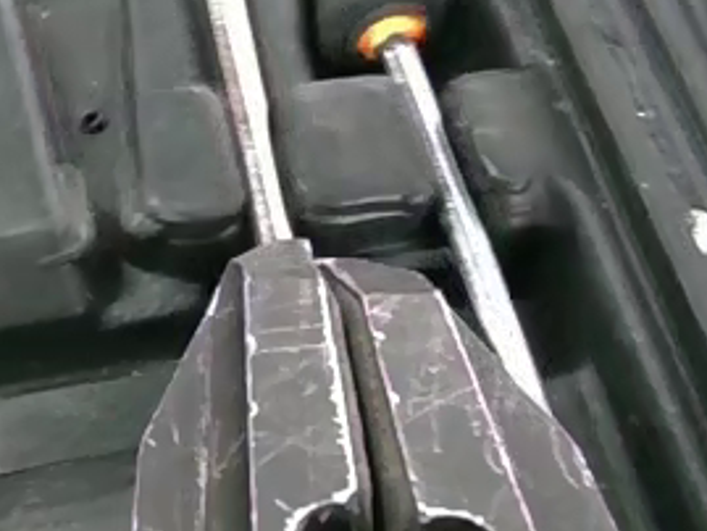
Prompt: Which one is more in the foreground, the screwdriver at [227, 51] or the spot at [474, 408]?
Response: the spot at [474, 408]

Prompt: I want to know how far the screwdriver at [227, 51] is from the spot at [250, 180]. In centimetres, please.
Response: 2.1 centimetres

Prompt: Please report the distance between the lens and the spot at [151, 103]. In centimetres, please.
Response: 13.2 centimetres

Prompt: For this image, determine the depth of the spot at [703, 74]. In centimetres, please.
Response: 13.5 centimetres

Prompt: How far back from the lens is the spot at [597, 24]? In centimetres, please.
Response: 13.8 centimetres

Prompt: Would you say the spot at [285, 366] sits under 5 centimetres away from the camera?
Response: no

